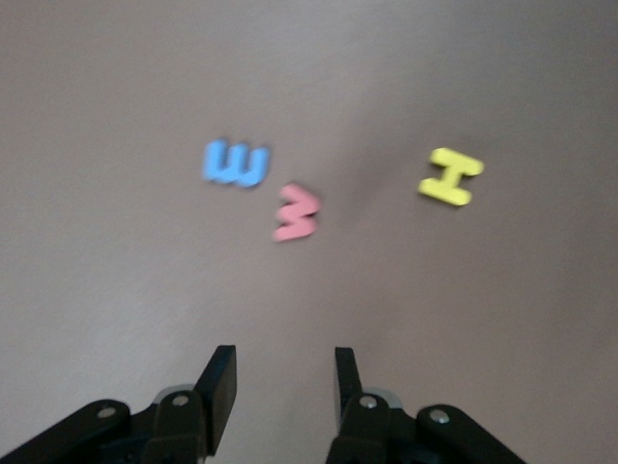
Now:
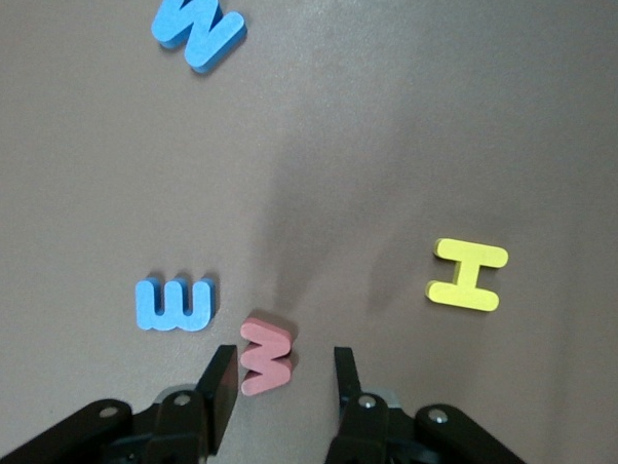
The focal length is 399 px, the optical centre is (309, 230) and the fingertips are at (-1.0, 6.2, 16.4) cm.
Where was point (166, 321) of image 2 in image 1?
[227, 176]
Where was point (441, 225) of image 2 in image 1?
[440, 138]
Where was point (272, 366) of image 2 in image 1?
[301, 220]
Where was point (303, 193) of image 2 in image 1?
[344, 98]
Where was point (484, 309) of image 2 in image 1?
[458, 203]
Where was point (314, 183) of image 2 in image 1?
[354, 92]
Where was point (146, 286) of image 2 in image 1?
[214, 148]
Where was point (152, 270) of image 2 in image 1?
[221, 135]
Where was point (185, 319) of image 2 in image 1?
[242, 176]
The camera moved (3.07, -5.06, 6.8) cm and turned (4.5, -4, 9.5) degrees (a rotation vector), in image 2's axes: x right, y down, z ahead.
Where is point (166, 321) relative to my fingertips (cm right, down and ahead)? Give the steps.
Same point in image 1: (227, 176)
Lens distortion: small
Corrected for the turn = (227, 176) rotated by (-4.5, 4, -9.5) degrees = (251, 220)
Disparity in y = 220 - 321 = -101 px
Pixels from centre = 220 - 230 = -10 px
Depth = (focal length × move down - pixels from centre × move ahead) / disparity = (399 × (-5.06) - (-10) × 6.8) / (-101) = (-2018.94 - (-68)) / (-101) = -1950.94 / (-101) = 19.3 cm
Right of the camera = (x - centre x) × depth / focal length = (166 - 309) × 19.3 / 399 = -6.9 cm
Down from the camera = (y - centre y) × depth / focal length = (321 - 230) × 19.3 / 399 = 4.4 cm
Offset = (right, down, depth) - fingertips = (-6.9, 4.4, 19.3) - (-1.0, 6.2, 16.4) = (-5.9, -1.8, 2.9) cm
Between the fingers? no
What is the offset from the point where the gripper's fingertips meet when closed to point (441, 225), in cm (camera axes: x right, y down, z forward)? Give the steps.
Same point in image 1: (440, 138)
Lens distortion: small
Corrected for the turn = (440, 138) rotated by (-4.5, 4, -9.5) degrees = (454, 146)
Disparity in y = 146 - 225 = -79 px
Pixels from centre = 146 - 230 = -84 px
Depth = (focal length × move down - pixels from centre × move ahead) / disparity = (399 × (-5.06) - (-84) × 6.8) / (-79) = (-2018.94 - (-571.2)) / (-79) = -1447.74 / (-79) = 18.3 cm
Right of the camera = (x - centre x) × depth / focal length = (441 - 309) × 18.3 / 399 = 6.1 cm
Down from the camera = (y - centre y) × depth / focal length = (225 - 230) × 18.3 / 399 = -0.2 cm
Offset = (right, down, depth) - fingertips = (6.1, -0.2, 18.3) - (-1.0, 6.2, 16.4) = (7.1, -6.4, 1.9) cm
Between the fingers? no
